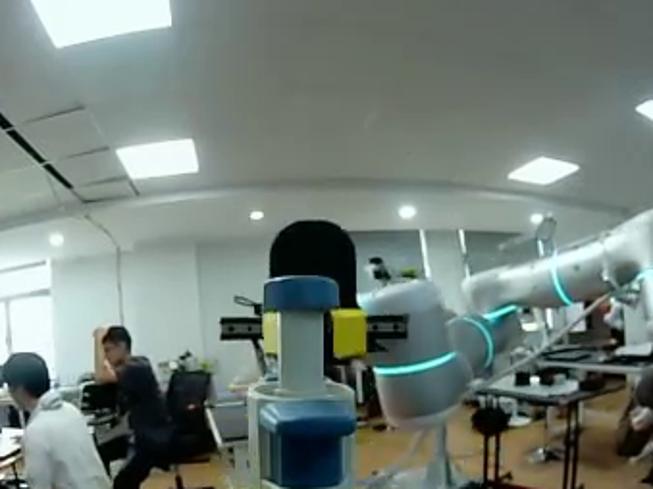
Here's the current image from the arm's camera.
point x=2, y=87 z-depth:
160 centimeters
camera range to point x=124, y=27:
152 centimeters
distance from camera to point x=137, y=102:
224 centimeters
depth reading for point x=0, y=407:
360 centimeters
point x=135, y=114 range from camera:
235 centimeters
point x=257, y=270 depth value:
523 centimeters
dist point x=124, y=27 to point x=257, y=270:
396 centimeters
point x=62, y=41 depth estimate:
144 centimeters
